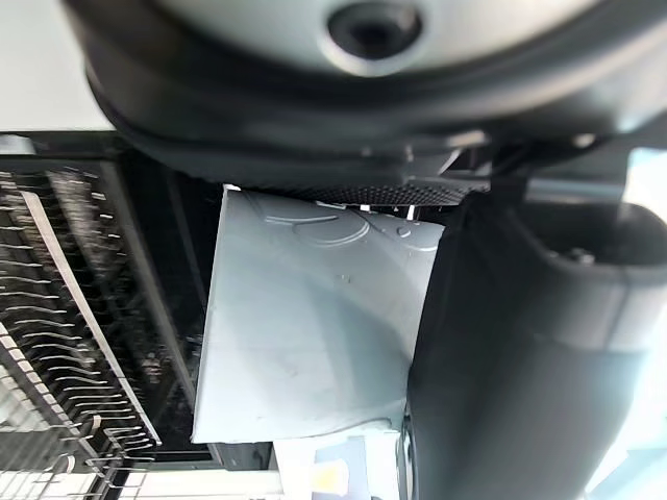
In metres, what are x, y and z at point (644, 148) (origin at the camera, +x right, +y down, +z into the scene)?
(0.044, -0.017, 0.045)

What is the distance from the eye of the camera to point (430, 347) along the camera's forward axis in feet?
0.223

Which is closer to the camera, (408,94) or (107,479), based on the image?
(408,94)

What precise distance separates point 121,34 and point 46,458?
75.0 centimetres

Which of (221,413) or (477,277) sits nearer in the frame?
(477,277)

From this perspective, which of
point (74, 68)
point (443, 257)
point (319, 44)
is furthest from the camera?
point (74, 68)

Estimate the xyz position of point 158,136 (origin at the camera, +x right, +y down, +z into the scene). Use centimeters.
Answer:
(-3.3, -2.2, 5.5)

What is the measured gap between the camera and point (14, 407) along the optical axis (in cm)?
43.9

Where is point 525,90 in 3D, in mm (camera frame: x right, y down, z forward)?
(24, -24, 42)

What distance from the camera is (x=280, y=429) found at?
0.076 metres

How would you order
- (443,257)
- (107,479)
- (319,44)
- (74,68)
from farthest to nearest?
(107,479), (74,68), (443,257), (319,44)

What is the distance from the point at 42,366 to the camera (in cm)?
41.9

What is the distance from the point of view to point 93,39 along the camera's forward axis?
44mm

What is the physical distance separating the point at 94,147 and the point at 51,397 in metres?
0.415

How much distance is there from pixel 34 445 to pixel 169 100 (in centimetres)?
71.2

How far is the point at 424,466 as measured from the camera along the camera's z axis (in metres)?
0.072

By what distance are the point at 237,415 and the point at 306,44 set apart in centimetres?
7.7

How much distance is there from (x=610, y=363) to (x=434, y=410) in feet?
0.117

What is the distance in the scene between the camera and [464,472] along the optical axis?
0.059m

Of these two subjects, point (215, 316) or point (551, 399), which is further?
point (215, 316)

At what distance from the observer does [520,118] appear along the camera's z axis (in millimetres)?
45

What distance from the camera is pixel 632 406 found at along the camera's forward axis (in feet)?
0.148

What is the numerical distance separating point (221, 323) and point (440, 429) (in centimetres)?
5.5
